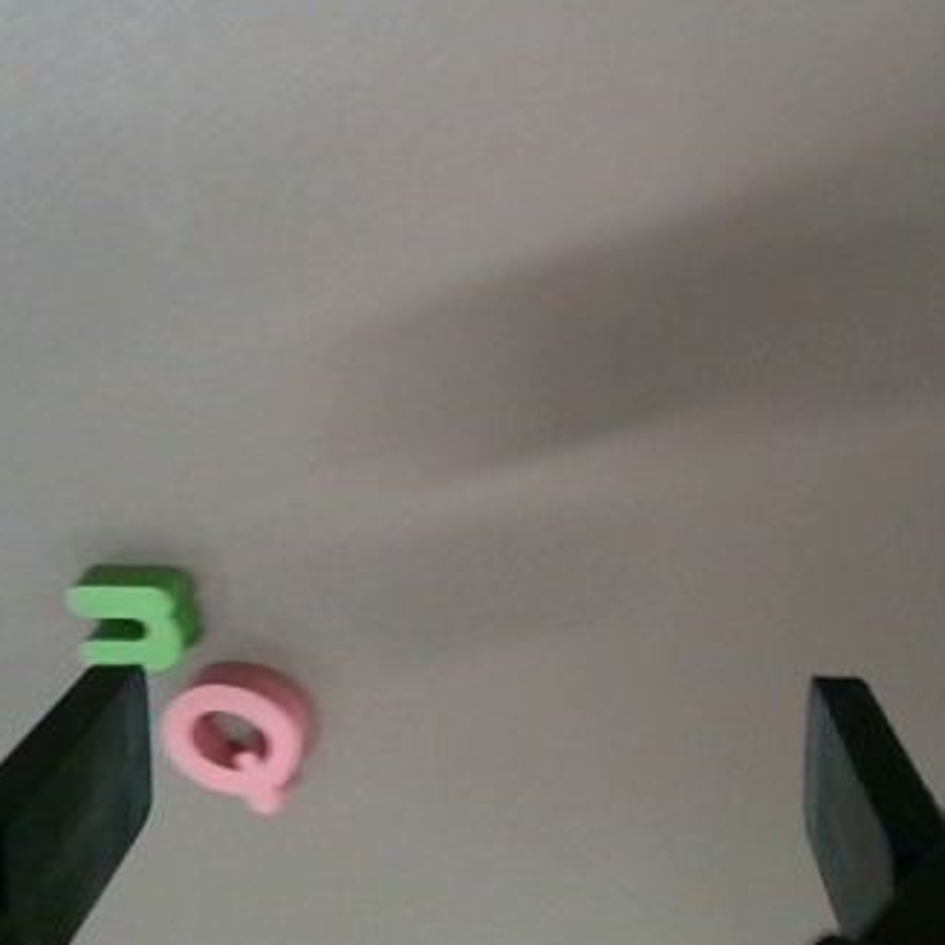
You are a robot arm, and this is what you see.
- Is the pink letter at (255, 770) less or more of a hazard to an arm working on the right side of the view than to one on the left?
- less
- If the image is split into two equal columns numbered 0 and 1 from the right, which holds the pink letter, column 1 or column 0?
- column 1
